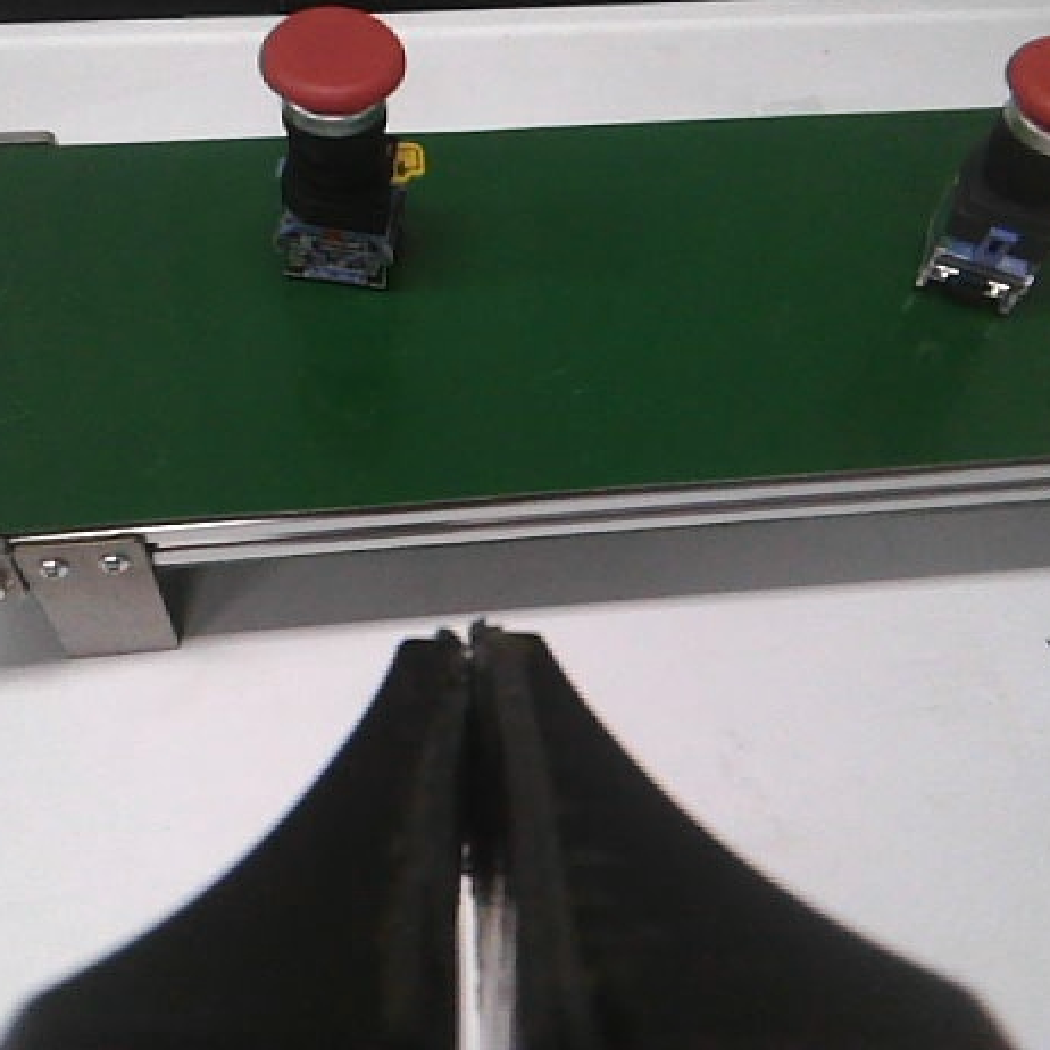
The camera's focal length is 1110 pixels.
- viewer distance to the green conveyor belt: 12.8 inches
- the red button at [332, 60] grip opening: 1.4 inches
- Euclidean distance the green conveyor belt at [30, 339] to the red button at [332, 60]: 4.7 inches
